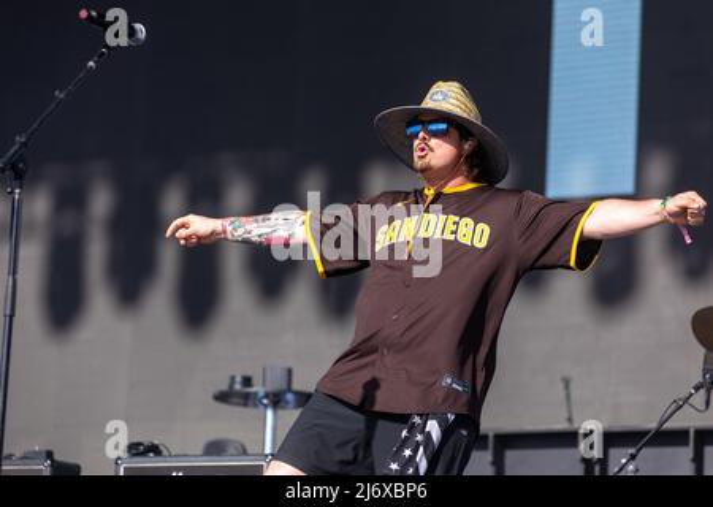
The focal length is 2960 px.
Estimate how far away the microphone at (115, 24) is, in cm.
1080.3
